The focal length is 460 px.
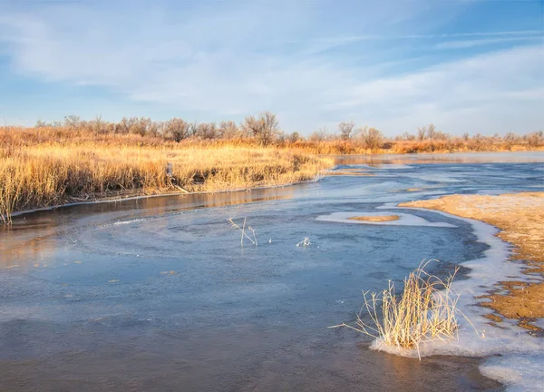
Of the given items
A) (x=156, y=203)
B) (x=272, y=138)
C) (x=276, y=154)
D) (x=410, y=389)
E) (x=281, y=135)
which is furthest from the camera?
(x=281, y=135)

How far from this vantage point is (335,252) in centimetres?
680

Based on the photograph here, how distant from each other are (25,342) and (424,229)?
6.74 metres

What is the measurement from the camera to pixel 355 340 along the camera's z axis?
383cm

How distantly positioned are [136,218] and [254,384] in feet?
24.9

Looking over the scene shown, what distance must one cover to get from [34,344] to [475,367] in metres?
3.44

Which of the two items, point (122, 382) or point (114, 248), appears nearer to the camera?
point (122, 382)

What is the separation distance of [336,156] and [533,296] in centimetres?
3963

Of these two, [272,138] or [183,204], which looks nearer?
[183,204]

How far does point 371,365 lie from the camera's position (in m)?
3.39

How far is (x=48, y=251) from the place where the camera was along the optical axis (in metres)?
6.99

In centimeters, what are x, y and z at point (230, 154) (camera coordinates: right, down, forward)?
(-187, -187, 2100)

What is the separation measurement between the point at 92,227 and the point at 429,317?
22.7 ft

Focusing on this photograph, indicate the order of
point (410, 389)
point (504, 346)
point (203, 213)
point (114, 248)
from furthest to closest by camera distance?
1. point (203, 213)
2. point (114, 248)
3. point (504, 346)
4. point (410, 389)

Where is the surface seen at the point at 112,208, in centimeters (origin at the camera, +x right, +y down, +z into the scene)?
(-408, 31, 1186)

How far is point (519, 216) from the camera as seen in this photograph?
9.24 m

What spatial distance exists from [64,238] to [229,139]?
96.0ft

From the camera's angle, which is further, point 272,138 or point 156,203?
point 272,138

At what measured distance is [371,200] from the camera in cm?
1275

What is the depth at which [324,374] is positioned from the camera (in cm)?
328

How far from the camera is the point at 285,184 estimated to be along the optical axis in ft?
60.3

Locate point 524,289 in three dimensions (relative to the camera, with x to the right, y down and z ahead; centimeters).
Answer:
(271, 100, 496)

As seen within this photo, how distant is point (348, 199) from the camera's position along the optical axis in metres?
13.3
